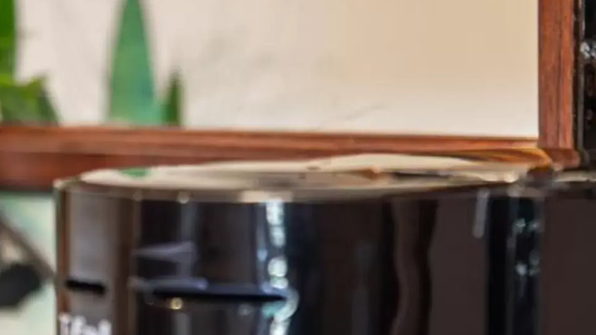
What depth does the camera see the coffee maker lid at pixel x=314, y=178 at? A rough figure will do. Approx. 125 cm
